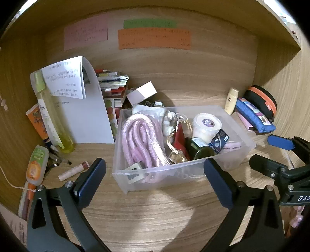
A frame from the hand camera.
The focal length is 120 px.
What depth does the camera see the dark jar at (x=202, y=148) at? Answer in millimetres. 184 mm
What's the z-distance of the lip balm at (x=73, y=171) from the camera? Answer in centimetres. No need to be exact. 20 cm
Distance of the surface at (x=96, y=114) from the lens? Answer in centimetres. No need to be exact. 23 cm
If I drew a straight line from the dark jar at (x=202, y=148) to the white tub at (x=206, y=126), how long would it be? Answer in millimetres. 66 mm
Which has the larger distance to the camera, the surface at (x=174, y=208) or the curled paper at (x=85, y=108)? The curled paper at (x=85, y=108)
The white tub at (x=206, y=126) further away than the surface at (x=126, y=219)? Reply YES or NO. YES
